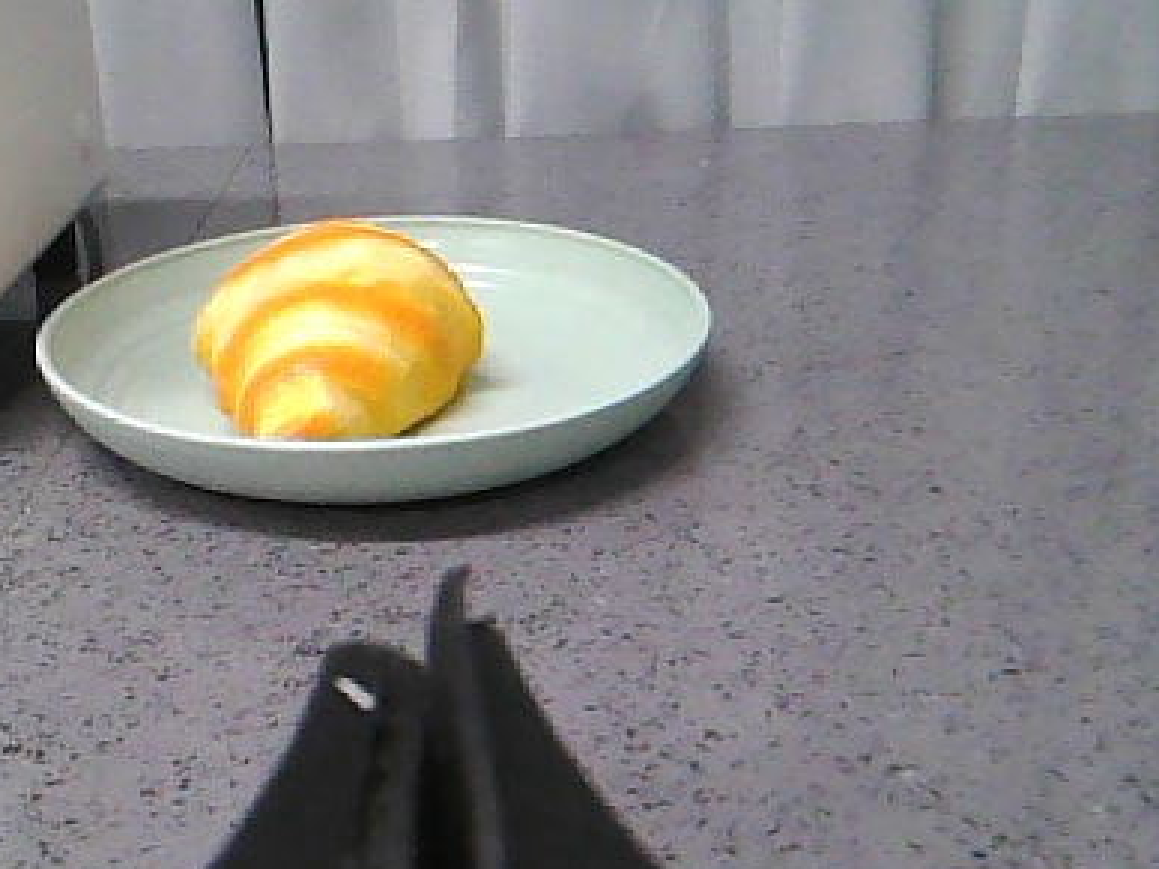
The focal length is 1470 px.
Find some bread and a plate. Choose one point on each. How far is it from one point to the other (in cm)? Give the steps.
Bread: at (345, 329), depth: about 39.3 cm
Plate: at (595, 324), depth: about 46.8 cm
Gap across the image: about 7.8 cm
Depth gap = 46.8 - 39.3 = 7.5 cm
Total distance = sqrt(gap across the image^2 + depth gap^2) = sqrt(7.8^2 + 7.5^2) = 10.8 cm
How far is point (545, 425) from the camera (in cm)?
35.4
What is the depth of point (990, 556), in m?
0.341
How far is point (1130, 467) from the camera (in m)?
0.382
